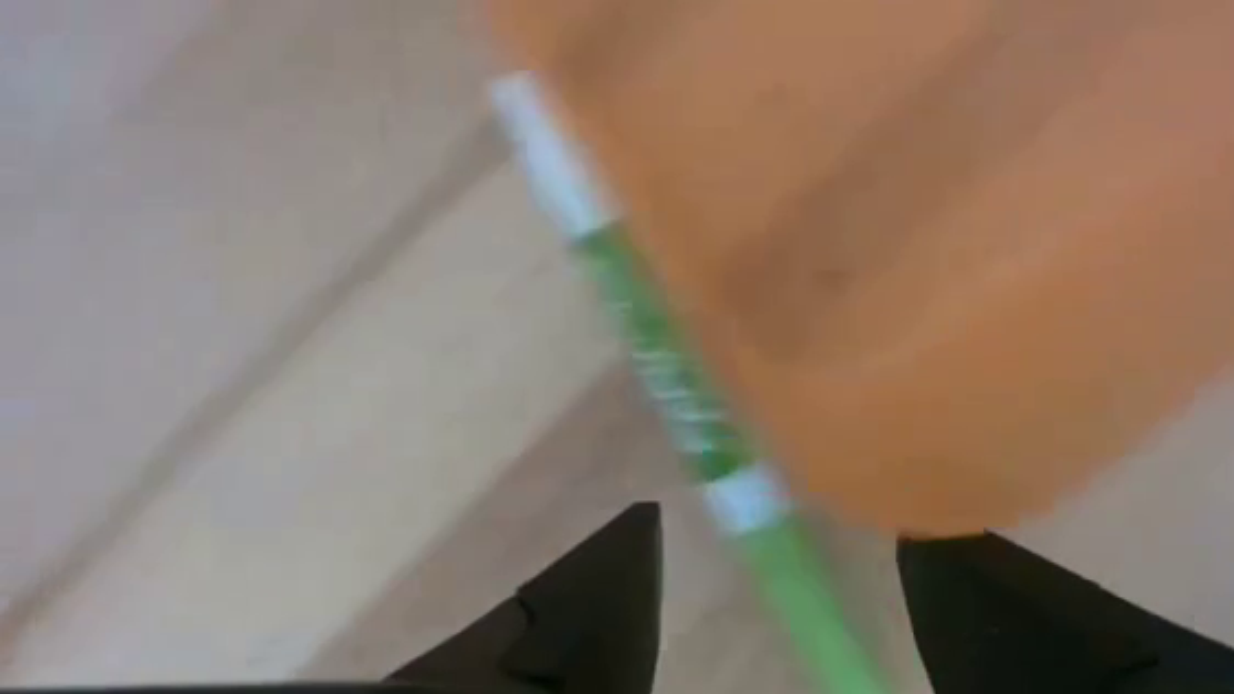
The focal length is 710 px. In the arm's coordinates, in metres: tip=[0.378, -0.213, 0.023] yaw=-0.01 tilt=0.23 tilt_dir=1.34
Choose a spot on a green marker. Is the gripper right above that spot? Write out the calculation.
Green marker: pixel (754, 508)
Where the gripper would land: (756, 487)
Gap right in the picture ≈ 0.000 m
Gap up in the picture ≈ -0.004 m
Picture right, in the arm's axes = (cos(yaw), sin(yaw)) = (cos(-0.01), sin(-0.01)) = (1.000, -0.010)
Picture up, in the arm's axes = (-sin(yaw), cos(yaw)) = (0.010, 1.000)
Move = gap right × picture right + gap up × picture up = 0.000 × (1.000, -0.010) + (-0.004) × (0.010, 1.000) = (0.000, -0.004) m
New position = tip + move = (0.378, -0.213) + (0.000, -0.004) = (0.378, -0.217) m
Length of the move = √(0.000² + (-0.004)²) = 0.004 m
Lined up (within 0.02 m)? 0.004 < 0.02, so yes
